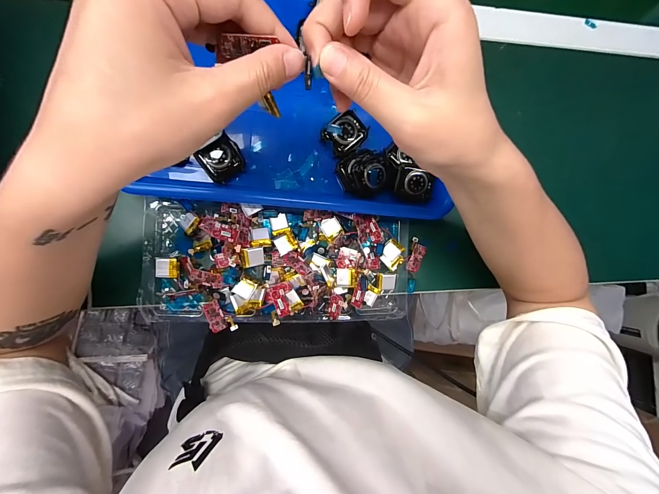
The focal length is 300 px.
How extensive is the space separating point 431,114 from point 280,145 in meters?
0.191

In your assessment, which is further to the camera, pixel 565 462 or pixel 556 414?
pixel 556 414

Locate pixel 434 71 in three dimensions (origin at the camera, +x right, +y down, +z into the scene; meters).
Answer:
(0.051, -0.085, 0.145)

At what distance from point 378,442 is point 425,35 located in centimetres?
26.5

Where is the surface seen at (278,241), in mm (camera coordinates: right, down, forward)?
(-50, -5, 296)

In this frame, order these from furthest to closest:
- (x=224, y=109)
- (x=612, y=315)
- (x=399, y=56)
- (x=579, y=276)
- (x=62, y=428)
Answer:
(x=612, y=315) → (x=579, y=276) → (x=62, y=428) → (x=399, y=56) → (x=224, y=109)

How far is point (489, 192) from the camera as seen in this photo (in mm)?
195

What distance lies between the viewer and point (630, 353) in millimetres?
917

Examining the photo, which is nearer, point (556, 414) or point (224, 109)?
point (224, 109)

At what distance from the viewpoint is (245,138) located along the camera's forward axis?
0.297 m

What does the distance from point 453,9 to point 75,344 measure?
1002mm

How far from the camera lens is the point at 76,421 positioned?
0.723 feet

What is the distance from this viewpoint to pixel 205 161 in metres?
0.276

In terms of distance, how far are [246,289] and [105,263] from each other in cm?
14.1

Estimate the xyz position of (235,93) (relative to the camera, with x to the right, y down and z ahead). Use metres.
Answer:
(-0.042, -0.068, 0.133)

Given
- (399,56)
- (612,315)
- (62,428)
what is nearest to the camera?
(399,56)

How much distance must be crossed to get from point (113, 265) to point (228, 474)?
221mm

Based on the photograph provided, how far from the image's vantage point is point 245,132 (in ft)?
0.975

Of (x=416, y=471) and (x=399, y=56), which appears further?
(x=416, y=471)

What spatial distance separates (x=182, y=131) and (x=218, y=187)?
0.168 metres

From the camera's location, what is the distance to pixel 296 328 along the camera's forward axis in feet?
1.294

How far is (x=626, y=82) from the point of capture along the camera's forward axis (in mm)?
386

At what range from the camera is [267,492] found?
0.650ft
